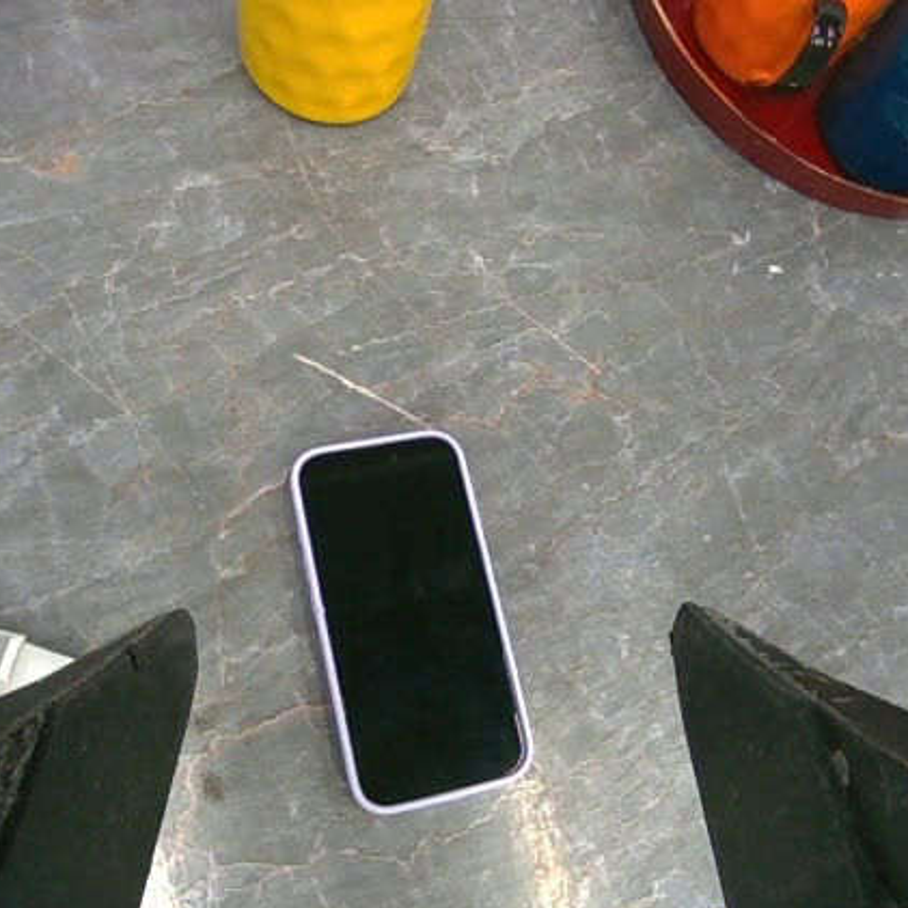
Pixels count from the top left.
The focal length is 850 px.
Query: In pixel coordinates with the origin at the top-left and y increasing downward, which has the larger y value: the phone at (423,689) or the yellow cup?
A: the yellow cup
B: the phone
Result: B
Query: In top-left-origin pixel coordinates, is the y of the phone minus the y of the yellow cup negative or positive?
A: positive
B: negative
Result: A
